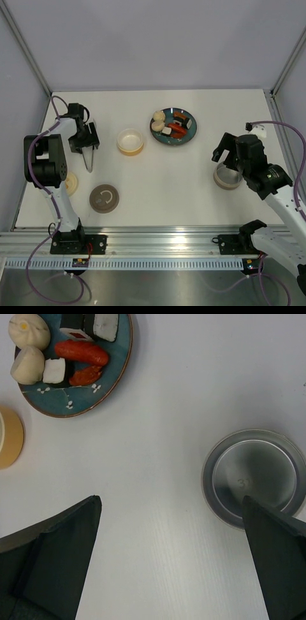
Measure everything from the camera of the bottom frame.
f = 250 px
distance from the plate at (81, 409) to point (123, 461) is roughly 97 mm
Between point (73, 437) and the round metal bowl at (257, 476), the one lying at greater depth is point (73, 437).
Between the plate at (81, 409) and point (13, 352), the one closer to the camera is the plate at (81, 409).
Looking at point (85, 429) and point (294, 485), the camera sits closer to point (294, 485).
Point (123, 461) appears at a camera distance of 375 mm.
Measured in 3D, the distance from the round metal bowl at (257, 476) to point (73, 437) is 286 mm.
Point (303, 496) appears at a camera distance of 261 mm.
